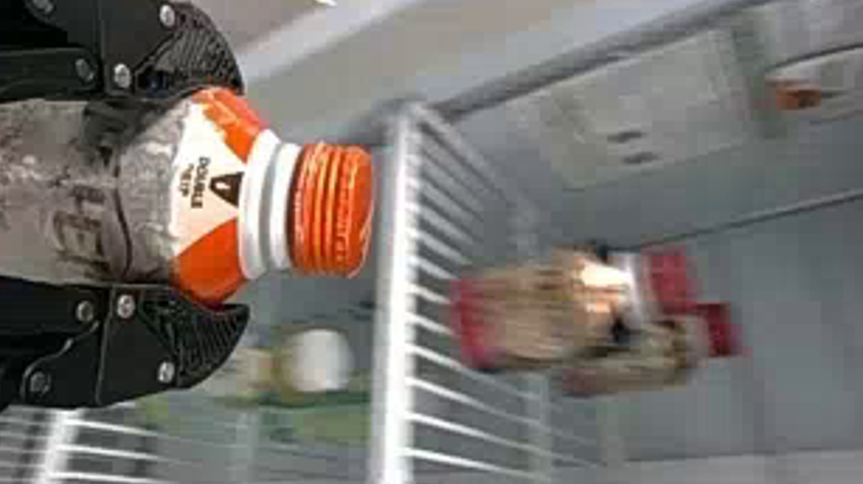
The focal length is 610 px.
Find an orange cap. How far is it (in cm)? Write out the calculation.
Location: (333, 178)
Opposite edges: (326, 274), (337, 148)
Apparent size = sqrt((337 - 326)^2 + (274 - 148)^2) = 126 px
Actual size: about 3.6 cm
Depth = focal length * actual size / apparent size = 610 * 3.6 / 126 = 17.4 cm
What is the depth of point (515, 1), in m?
0.33
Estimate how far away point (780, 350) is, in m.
0.51
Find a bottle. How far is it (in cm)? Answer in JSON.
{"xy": [181, 201], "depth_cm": 14.8}
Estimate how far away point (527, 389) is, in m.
0.43
